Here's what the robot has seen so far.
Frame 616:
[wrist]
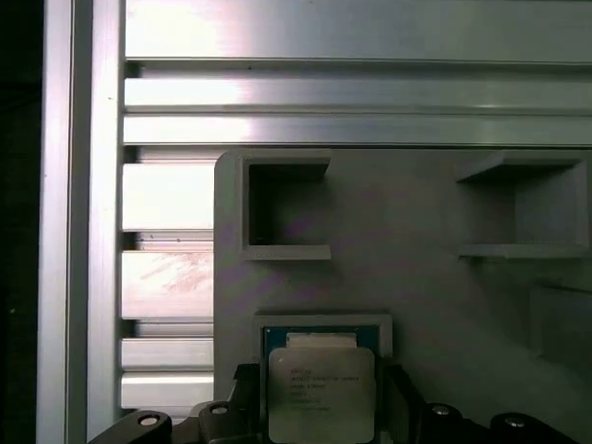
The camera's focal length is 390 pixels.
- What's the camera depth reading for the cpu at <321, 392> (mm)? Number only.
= 149
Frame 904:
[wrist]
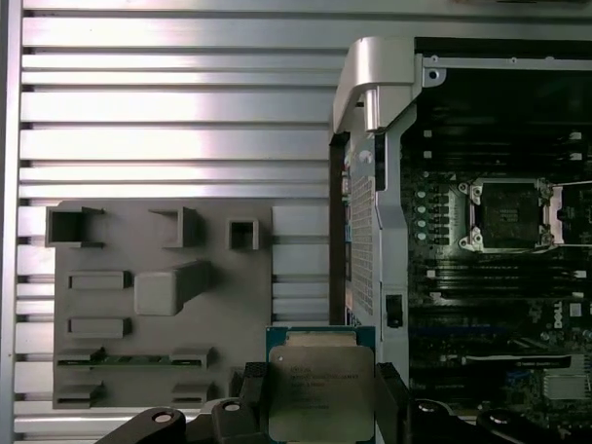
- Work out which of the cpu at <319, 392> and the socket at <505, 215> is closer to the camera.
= cpu
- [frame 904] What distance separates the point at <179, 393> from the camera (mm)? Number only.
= 364
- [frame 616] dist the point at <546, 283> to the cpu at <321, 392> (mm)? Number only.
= 112
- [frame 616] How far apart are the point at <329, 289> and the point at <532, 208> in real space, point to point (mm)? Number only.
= 91
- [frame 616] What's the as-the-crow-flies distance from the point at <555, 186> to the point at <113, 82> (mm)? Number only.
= 193
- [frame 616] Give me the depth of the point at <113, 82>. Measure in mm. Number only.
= 178
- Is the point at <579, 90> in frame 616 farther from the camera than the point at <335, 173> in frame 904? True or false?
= False.
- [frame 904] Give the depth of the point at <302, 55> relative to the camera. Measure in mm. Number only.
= 409
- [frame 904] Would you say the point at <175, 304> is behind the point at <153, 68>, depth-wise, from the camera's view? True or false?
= False.
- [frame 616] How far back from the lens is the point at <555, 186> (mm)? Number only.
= 145
